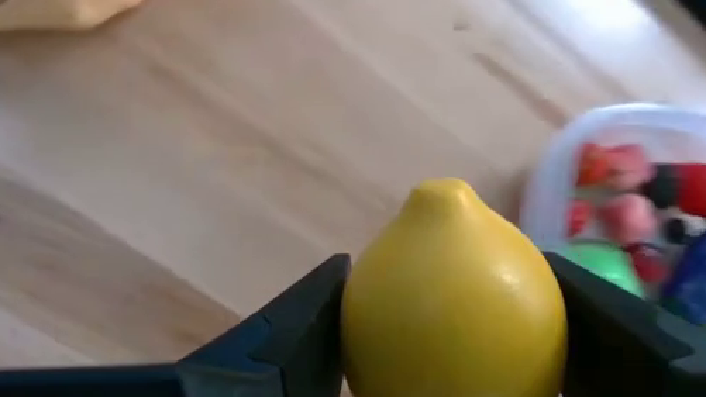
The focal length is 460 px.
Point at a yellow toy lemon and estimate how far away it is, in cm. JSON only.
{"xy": [455, 314], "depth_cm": 7.3}
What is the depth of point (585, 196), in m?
0.237
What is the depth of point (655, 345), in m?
0.064
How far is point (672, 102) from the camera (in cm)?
30.3
